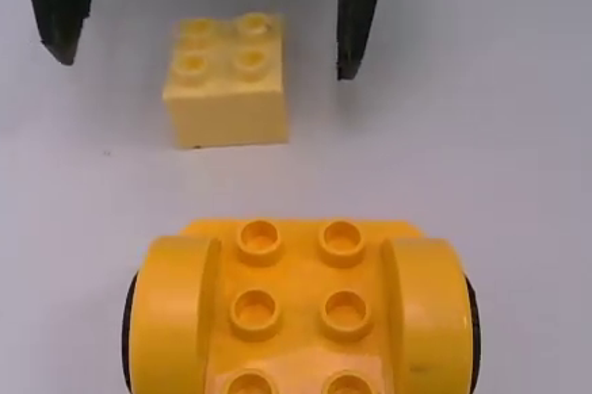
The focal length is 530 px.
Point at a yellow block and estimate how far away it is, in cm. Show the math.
Location: (225, 100)
Edges: (220, 21), (227, 144)
Apparent size = √((227 - 220)² + (144 - 21)²) = 123 px
Real size ≈ 3.6 cm
Depth = focal length · real size / apparent size = 530 · 3.6 / 123 = 15.5 cm
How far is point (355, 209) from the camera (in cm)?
14.0
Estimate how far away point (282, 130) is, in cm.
15.2
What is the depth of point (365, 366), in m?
0.091
